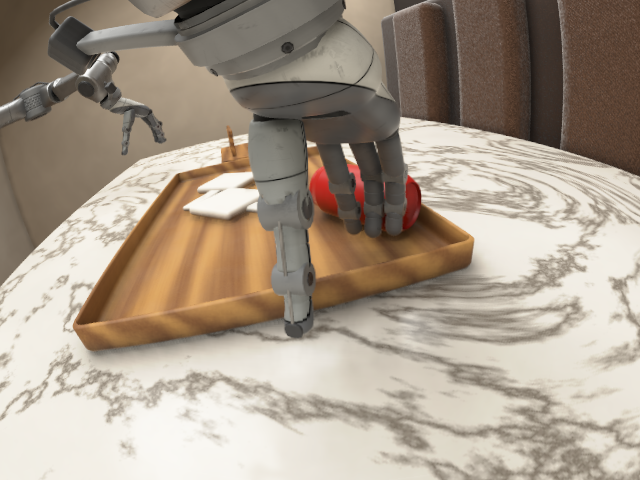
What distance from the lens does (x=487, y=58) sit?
2.685ft

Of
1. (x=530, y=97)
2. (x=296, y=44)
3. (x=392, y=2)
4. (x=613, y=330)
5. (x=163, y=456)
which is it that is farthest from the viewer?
(x=392, y=2)

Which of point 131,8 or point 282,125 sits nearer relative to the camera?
point 282,125

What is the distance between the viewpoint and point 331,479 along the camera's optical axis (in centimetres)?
11.2

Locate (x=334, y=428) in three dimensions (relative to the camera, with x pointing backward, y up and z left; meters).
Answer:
(-0.138, -0.096, -0.007)

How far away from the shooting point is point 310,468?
118 mm

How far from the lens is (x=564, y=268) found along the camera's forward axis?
22.3cm

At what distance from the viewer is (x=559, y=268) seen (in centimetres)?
22.4

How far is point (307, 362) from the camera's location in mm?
181

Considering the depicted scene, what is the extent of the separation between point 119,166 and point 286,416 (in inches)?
87.88

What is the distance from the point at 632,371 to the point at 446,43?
1.413m

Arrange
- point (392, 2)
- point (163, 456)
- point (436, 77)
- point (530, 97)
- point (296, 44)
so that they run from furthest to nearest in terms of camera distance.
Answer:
point (392, 2) → point (436, 77) → point (530, 97) → point (163, 456) → point (296, 44)

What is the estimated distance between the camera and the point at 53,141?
1.535 metres

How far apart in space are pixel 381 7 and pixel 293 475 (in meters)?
2.624

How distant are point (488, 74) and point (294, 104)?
1068 mm

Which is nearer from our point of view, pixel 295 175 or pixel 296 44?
pixel 296 44

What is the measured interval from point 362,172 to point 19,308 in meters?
0.430

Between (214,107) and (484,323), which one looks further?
(214,107)

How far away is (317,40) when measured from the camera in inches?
3.44

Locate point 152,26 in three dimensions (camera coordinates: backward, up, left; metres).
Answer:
(-0.089, 0.084, 0.066)

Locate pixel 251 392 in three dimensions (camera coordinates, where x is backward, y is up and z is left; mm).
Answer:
(-163, -89, 40)

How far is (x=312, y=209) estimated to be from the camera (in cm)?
15.8

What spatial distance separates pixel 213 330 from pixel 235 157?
2.179 ft
